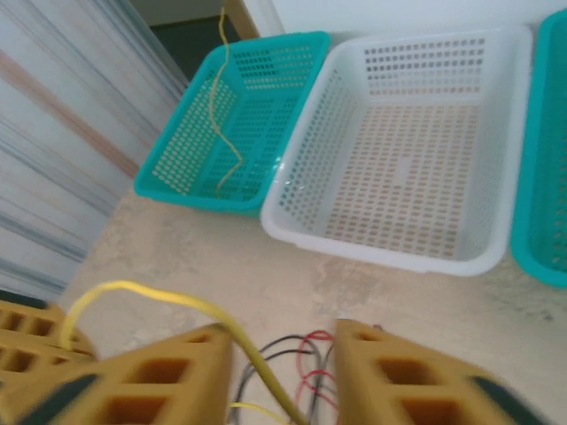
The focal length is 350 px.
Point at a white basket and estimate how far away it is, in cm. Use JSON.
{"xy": [396, 176], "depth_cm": 50.3}
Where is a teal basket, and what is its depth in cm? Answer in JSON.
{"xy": [268, 77], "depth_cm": 69.8}
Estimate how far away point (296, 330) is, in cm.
45.7
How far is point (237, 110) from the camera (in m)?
0.73
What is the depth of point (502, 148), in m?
0.37
